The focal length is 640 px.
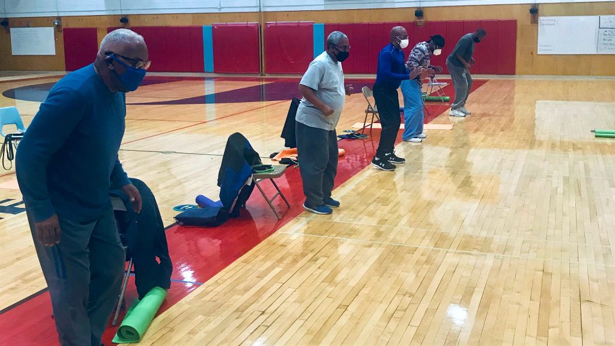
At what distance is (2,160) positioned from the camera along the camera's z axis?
9008 mm

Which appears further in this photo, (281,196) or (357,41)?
(357,41)

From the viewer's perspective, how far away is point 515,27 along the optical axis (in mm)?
22203

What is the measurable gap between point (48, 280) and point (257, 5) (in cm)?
2354

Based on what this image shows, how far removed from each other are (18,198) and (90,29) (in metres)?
22.5

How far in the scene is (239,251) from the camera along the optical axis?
5562mm

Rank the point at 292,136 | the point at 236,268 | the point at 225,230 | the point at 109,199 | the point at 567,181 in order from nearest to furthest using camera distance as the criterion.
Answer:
the point at 109,199 < the point at 236,268 < the point at 225,230 < the point at 567,181 < the point at 292,136

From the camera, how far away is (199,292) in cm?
465

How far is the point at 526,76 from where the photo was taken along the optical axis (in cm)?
2258

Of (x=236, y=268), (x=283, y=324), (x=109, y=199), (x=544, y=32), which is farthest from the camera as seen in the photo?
(x=544, y=32)

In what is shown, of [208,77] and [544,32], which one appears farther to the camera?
[208,77]

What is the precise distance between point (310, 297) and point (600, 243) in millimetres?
2740

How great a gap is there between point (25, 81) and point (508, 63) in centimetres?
1816

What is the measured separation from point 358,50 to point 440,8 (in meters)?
3.35

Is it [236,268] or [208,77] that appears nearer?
[236,268]

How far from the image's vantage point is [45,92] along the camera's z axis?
2009 centimetres

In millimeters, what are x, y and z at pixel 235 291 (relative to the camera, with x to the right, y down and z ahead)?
(-524, 854, 4660)

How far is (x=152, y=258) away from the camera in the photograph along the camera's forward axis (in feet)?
14.4

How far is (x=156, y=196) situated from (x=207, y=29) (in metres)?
19.9

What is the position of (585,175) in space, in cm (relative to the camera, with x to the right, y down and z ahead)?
(356, 3, 823)

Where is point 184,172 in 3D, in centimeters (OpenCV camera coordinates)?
(-168, 0, 876)

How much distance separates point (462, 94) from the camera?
529 inches

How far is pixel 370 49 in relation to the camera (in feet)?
79.0
